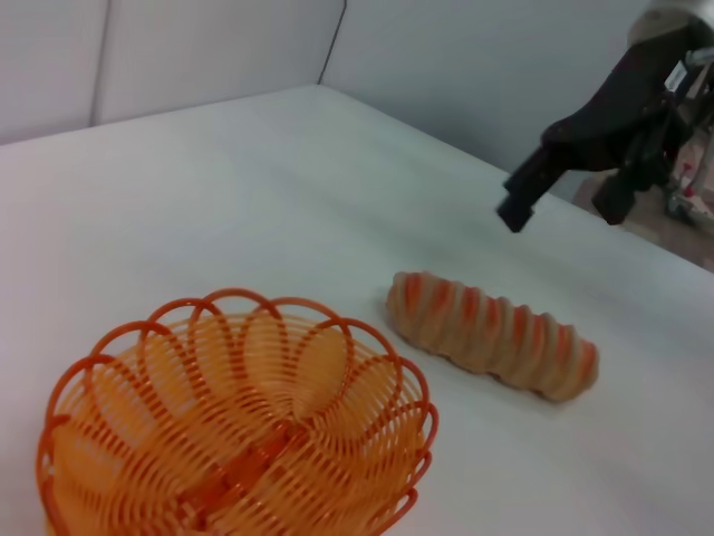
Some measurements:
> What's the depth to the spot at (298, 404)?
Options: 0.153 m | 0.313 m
0.313 m
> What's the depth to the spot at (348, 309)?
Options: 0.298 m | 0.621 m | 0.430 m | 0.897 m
0.430 m
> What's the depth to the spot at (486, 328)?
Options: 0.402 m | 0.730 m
0.402 m
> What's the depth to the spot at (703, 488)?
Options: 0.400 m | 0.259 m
0.400 m
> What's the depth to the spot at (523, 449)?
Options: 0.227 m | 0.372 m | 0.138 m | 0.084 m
0.372 m
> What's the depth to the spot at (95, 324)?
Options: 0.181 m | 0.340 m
0.340 m
